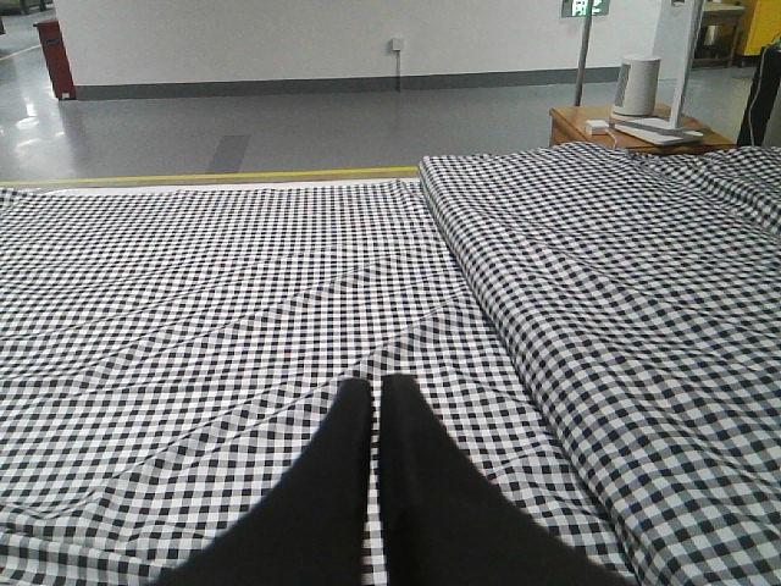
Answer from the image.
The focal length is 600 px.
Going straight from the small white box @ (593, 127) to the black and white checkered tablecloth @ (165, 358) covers 1472 millimetres.
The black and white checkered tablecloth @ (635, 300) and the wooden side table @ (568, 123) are 1287 millimetres apart.
